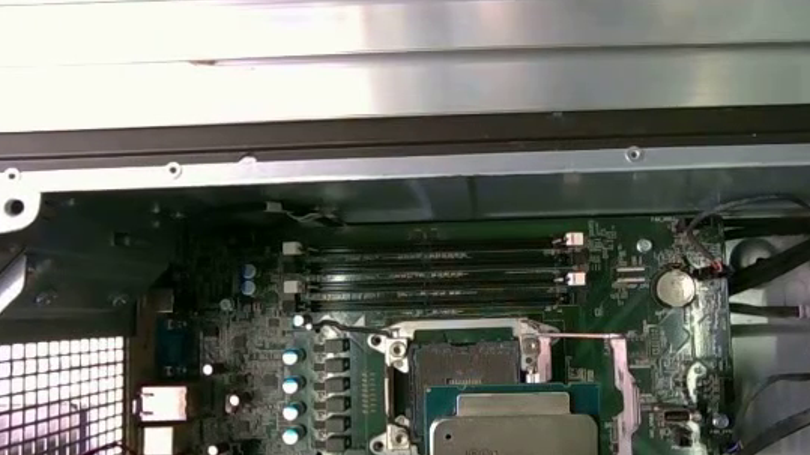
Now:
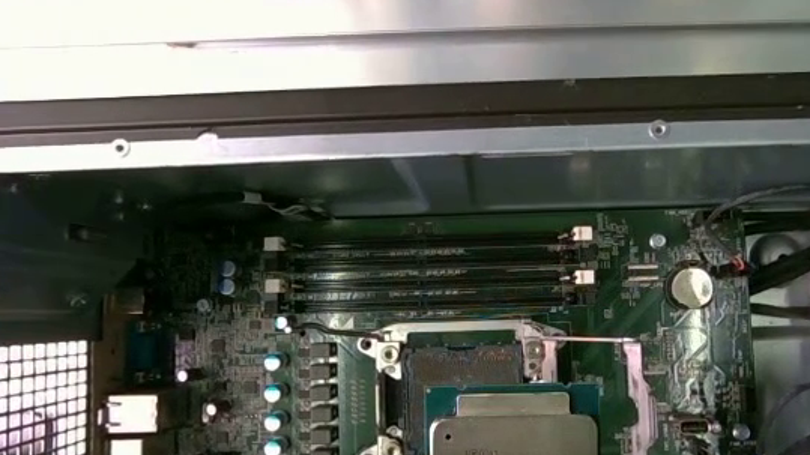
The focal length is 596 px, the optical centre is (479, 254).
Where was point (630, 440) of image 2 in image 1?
[617, 428]
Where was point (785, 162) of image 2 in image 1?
[752, 178]
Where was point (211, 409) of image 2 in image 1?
[234, 399]
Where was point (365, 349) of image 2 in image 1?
[375, 344]
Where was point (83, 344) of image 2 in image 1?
[120, 340]
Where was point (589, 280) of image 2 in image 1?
[581, 281]
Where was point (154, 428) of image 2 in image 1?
[183, 417]
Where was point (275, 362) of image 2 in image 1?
[293, 357]
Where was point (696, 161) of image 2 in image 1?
[679, 176]
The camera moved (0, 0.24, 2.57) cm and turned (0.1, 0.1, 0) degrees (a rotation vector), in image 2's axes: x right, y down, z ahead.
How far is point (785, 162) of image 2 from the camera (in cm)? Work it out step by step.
In image 1: (752, 178)
Lens distortion: small
Without the rotation = (752, 178) rotated by (-0.1, -0.1, 0) degrees = (751, 179)
Parallax in x = 751 - 785 = -34 px
Pixels from centre = 751 - 479 = 272 px
Depth = (focal length * move right - pixels from centre * move ahead) / parallax = (596 * 0 - 272 * 2.57) / (-34) = (0 - 699.04) / (-34) = -699.04 / (-34) = 20.6 cm
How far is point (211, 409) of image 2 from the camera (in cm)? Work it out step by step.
In image 1: (234, 399)
Lens distortion: small
Without the rotation = (234, 399) rotated by (-0.1, -0.1, 0) degrees = (233, 400)
Parallax in x = 233 - 211 = 22 px
Pixels from centre = 233 - 479 = -246 px
Depth = (focal length * move right - pixels from centre * move ahead) / parallax = (596 * 0 - (-246) * 2.57) / 22 = (0 - (-632.22)) / 22 = 632.22 / 22 = 28.7 cm
